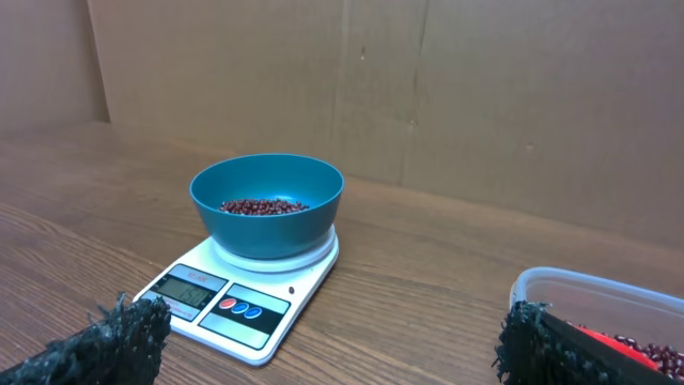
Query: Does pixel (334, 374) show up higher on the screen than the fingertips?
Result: No.
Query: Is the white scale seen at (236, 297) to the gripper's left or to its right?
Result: Looks like left.
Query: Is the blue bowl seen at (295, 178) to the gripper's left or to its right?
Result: Looks like left.
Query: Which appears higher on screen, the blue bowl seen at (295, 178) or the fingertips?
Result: In the image, the blue bowl seen at (295, 178) appears higher than the fingertips.
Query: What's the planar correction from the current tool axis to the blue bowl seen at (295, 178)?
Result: The in-plane displacement from the gripper axis to the blue bowl seen at (295, 178) amounts to 0.061 m left and 0.106 m down.
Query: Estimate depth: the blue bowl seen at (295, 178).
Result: Maybe 0.464 m.
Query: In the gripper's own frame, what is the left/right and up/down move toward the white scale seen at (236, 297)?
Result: Move the gripper 0.100 m left and 0.161 m down.
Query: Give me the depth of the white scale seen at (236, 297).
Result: 0.334 m.
